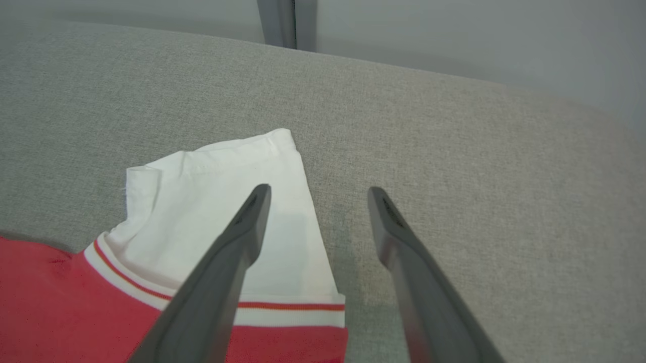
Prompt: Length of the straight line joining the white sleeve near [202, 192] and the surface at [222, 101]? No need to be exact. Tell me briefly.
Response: Estimated: 8 cm.

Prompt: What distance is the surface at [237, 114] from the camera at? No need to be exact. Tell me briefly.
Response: Estimated at 19 cm.

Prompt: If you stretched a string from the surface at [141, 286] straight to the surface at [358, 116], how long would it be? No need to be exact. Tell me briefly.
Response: roughly 19 cm

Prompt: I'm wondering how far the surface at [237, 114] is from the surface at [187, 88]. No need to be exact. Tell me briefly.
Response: The distance is about 5 cm.

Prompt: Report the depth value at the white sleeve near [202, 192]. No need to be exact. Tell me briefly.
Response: 16 cm, roughly.

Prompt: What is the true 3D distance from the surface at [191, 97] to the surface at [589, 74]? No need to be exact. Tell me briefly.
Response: Around 68 cm, point to point.

